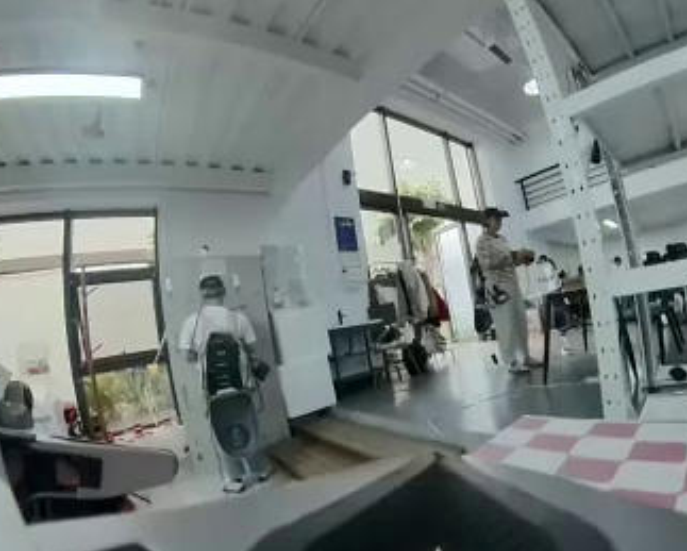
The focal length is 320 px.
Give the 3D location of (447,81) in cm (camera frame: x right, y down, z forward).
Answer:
(169.3, -359.6, 524.5)

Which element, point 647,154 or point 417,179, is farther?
point 417,179

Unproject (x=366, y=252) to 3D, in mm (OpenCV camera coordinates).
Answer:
(313, -327, 4517)

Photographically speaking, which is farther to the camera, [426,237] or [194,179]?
[426,237]

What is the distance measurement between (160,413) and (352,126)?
3212mm

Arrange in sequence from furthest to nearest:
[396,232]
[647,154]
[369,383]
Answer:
[396,232] → [369,383] → [647,154]

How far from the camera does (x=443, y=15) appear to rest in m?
1.566

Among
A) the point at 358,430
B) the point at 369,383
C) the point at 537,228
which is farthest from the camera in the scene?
the point at 537,228

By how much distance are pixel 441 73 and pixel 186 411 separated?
6.039 meters

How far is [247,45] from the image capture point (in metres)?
1.757

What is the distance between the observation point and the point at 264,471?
7.564ft

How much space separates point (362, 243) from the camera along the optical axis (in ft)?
13.967

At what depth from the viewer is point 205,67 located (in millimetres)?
2091

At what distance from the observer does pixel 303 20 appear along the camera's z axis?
1798 mm

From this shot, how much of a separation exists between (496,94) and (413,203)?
9.797 feet

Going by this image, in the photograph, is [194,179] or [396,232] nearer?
[194,179]

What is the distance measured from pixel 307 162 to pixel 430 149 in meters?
3.618

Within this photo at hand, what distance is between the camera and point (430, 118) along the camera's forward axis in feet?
19.206

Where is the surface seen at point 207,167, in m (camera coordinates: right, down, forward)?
(-1.451, -1.122, 3.399)

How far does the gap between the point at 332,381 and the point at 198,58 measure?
298.2 cm

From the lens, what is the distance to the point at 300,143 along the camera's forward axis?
121.53 inches

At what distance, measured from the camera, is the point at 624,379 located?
0.478 metres

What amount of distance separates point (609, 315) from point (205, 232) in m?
3.488
